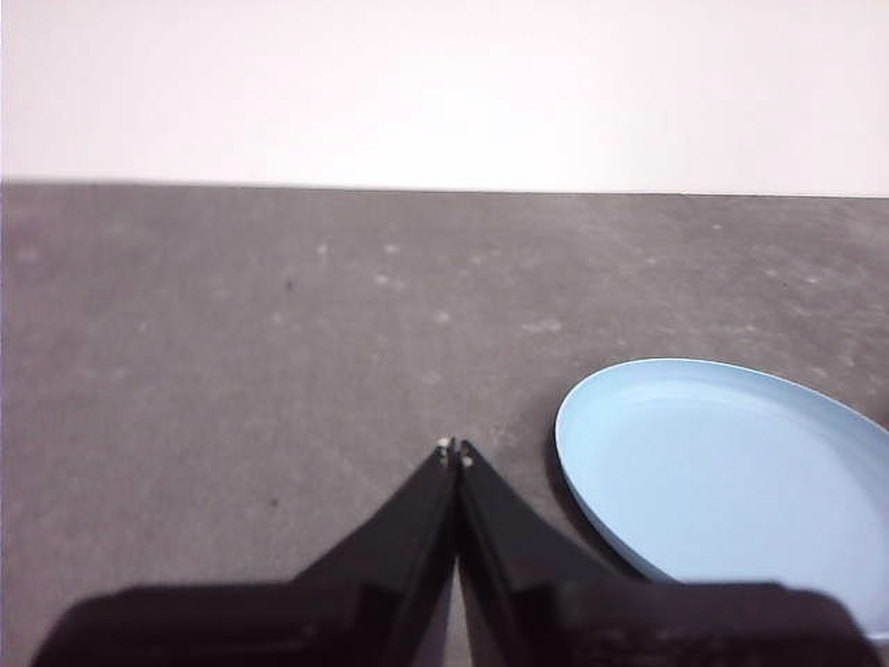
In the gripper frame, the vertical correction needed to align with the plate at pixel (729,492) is 12.4 centimetres down.
